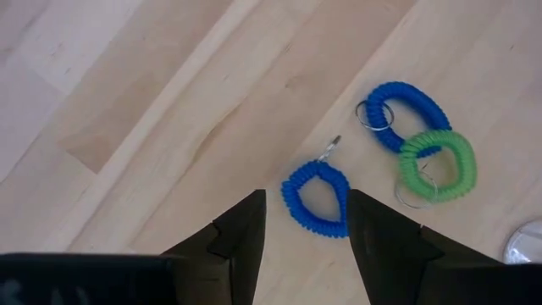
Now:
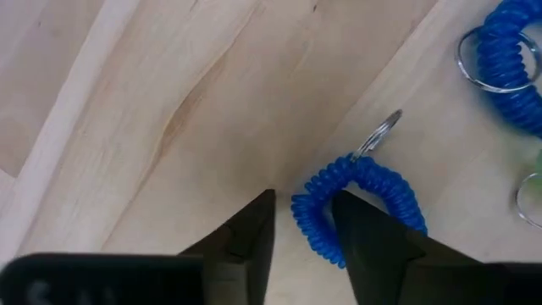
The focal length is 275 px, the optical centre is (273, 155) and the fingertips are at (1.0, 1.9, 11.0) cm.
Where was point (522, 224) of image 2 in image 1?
[402, 206]
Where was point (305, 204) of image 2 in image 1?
[289, 186]
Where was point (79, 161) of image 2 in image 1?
[141, 164]
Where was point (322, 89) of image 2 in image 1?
[291, 126]
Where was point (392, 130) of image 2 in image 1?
[336, 146]
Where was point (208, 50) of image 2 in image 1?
[229, 104]
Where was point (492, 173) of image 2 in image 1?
[383, 175]
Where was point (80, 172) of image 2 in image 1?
[140, 171]
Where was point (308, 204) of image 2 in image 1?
[288, 186]
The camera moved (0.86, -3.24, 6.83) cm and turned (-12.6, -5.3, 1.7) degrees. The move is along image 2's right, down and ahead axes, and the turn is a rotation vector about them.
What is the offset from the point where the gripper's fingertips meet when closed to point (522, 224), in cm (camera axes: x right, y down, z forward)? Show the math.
Same point in image 1: (402, 206)
Lens distortion: small
Corrected for the turn = (402, 206) rotated by (12.6, 5.3, -1.7) degrees = (433, 142)
Shift in x = 433 - 522 = -89 px
Pixels from centre = 433 - 273 = 160 px
Depth = (focal length * move right - pixels from centre * move ahead) / shift = (275 * 0.86 - 160 * 6.83) / (-89) = (236.5 - 1092.8) / (-89) = -856.3 / (-89) = 9.6 cm
Right of the camera = (x - centre x) * depth / focal length = (522 - 273) * 9.6 / 275 = 8.7 cm
Down from the camera = (y - centre y) * depth / focal length = (224 - 155) * 9.6 / 275 = 2.4 cm
From the fingertips = (right, down, depth) - fingertips = (8.7, 2.4, 9.6) - (1.0, 1.9, 11.0) = (7.7, 0.5, -1.4) cm
Between the fingers? no
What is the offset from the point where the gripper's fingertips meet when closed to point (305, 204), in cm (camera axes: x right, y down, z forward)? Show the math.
Same point in image 1: (289, 186)
Lens distortion: small
Corrected for the turn = (289, 186) rotated by (12.6, 5.3, -1.7) degrees = (315, 124)
Shift in y = 124 - 204 = -80 px
Pixels from centre = 124 - 155 = -31 px
Depth = (focal length * move down - pixels from centre * move ahead) / shift = (275 * (-3.24) - (-31) * 6.83) / (-80) = (-891 - (-211.73)) / (-80) = -679.27 / (-80) = 8.5 cm
Right of the camera = (x - centre x) * depth / focal length = (305 - 273) * 8.5 / 275 = 1.0 cm
Down from the camera = (y - centre y) * depth / focal length = (204 - 155) * 8.5 / 275 = 1.5 cm
From the fingertips = (right, down, depth) - fingertips = (1.0, 1.5, 8.5) - (1.0, 1.9, 11.0) = (0.0, -0.4, -2.5) cm
Between the fingers? maybe
